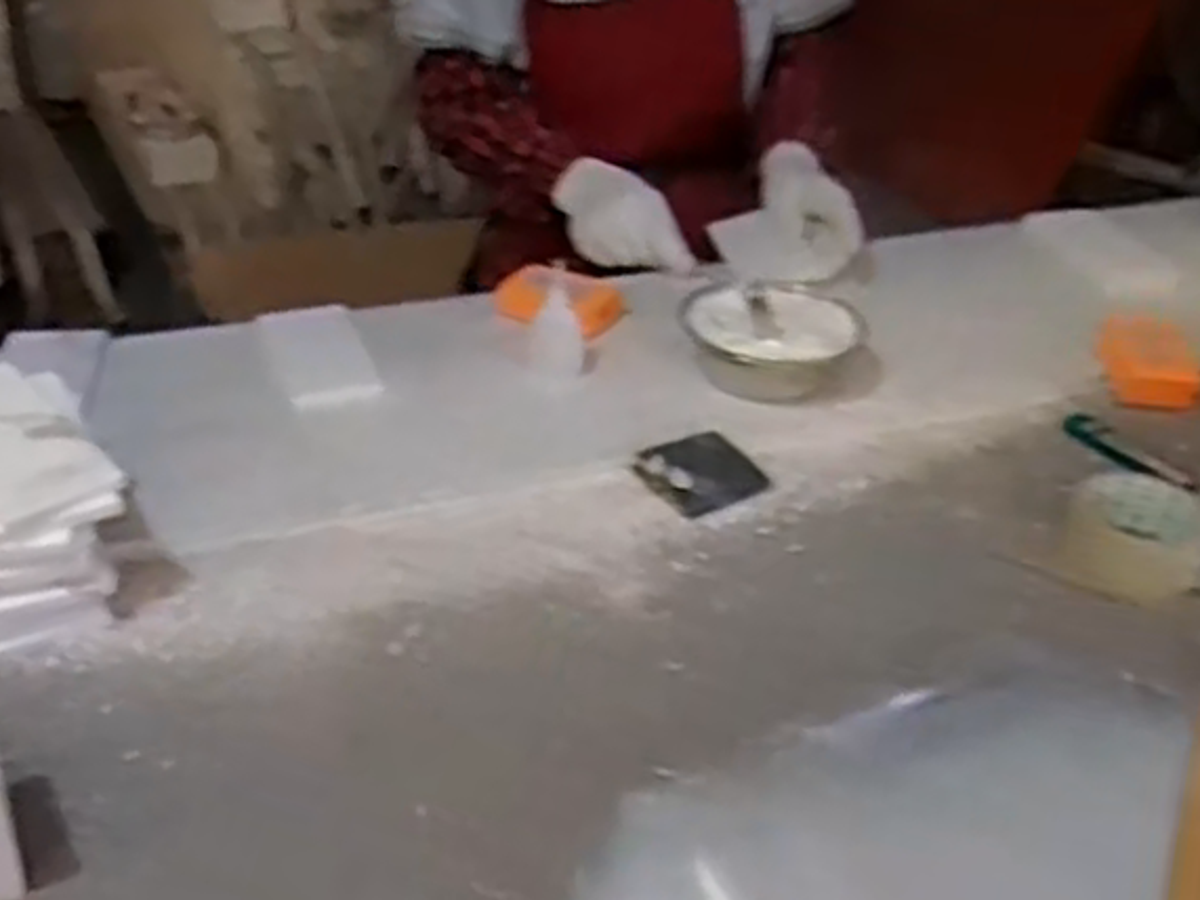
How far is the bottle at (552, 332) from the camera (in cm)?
112.6
